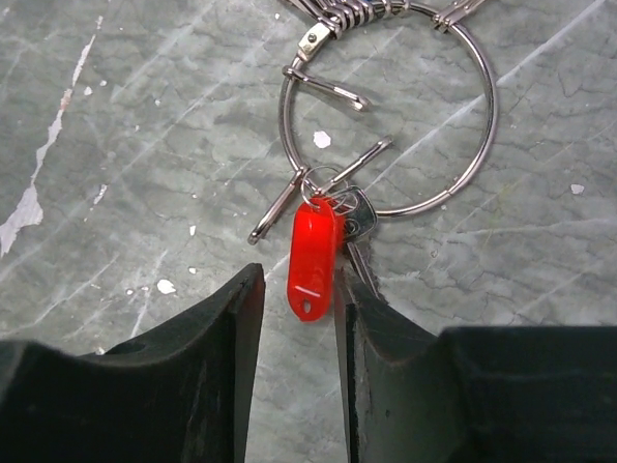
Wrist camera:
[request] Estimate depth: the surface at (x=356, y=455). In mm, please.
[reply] 106 mm
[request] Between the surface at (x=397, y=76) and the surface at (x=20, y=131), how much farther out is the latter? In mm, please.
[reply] 36 mm
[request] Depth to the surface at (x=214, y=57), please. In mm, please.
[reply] 172 mm
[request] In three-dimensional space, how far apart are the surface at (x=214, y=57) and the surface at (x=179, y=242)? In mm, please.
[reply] 81 mm
